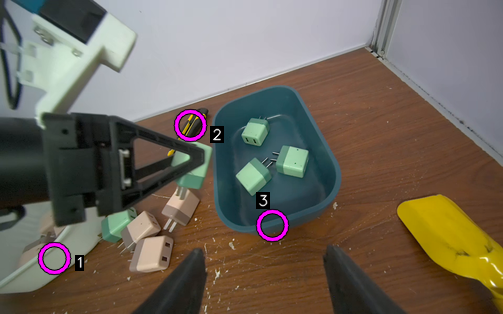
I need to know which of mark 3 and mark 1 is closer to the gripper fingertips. mark 3
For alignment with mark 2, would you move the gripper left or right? left
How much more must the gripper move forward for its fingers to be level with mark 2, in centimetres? 37.8
